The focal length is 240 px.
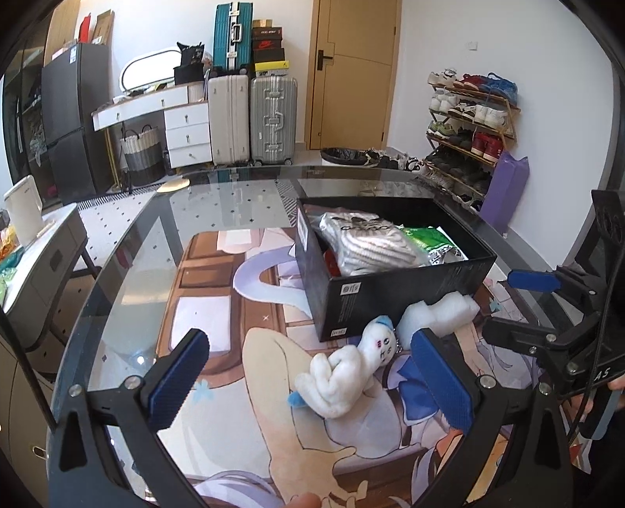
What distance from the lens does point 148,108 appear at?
1202 mm

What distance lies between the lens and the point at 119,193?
1.441 metres

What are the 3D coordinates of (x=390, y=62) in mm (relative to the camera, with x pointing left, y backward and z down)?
(-802, -1816, -1988)

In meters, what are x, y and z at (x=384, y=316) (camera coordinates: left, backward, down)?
(-0.057, -0.182, 0.049)

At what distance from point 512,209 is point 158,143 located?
260.7 centimetres

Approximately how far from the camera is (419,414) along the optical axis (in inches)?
5.50

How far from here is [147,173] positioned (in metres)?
1.499

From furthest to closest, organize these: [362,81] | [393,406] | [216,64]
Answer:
[362,81], [216,64], [393,406]

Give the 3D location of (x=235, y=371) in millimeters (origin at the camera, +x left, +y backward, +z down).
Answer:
(59, -163, 90)

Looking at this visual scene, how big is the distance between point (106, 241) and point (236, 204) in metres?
1.169

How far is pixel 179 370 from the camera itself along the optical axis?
0.236 ft

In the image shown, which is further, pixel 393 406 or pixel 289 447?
pixel 393 406

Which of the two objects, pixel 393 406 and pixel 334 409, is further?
pixel 393 406

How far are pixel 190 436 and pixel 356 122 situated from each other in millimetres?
2636

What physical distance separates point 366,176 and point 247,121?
1.401m

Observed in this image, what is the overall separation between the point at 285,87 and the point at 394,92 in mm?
1351

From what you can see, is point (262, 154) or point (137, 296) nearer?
point (137, 296)

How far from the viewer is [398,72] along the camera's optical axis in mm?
1885

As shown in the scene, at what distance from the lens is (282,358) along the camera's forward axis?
0.580 feet

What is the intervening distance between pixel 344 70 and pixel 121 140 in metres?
2.060

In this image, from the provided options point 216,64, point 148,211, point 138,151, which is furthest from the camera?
point 138,151

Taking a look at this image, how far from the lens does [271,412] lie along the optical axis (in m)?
0.141

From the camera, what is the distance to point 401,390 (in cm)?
15.8
